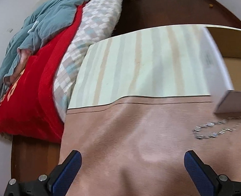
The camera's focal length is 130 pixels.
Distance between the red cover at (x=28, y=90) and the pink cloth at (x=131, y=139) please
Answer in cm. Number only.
33.3
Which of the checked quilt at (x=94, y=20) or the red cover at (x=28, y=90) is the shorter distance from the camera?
red cover
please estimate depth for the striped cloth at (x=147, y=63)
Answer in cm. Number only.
23.3
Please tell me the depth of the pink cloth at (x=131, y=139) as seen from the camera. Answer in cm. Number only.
18.1
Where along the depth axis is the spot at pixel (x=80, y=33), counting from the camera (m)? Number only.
0.388
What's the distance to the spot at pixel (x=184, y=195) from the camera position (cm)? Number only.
11.4
